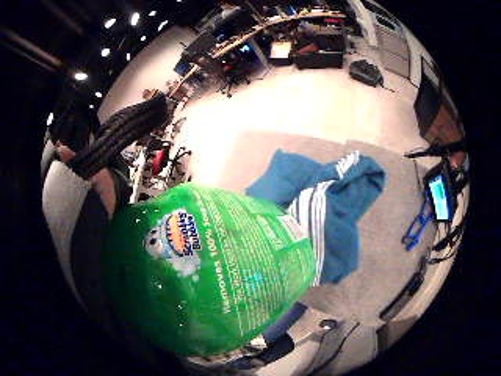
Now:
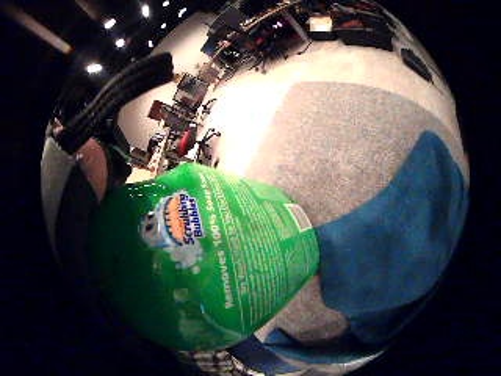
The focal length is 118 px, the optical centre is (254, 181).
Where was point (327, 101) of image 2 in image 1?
[252, 139]
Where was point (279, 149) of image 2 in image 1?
[232, 162]
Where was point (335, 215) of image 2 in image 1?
[252, 183]
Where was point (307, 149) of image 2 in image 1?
[242, 161]
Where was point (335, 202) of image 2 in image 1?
[251, 179]
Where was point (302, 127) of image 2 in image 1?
[241, 152]
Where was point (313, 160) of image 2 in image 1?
[244, 165]
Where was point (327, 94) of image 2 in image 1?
[253, 135]
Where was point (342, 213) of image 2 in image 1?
[254, 182]
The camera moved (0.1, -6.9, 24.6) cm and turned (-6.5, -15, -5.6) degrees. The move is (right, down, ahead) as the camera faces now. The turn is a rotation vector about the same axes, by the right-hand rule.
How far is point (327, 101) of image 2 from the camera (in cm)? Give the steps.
Same point in image 1: (252, 139)
Lens distortion: too large to triangulate
Depth by eye ≈ 14.4 cm
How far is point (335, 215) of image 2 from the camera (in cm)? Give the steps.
Same point in image 1: (252, 183)
Lens distortion: too large to triangulate
Depth by eye ≈ 11.1 cm
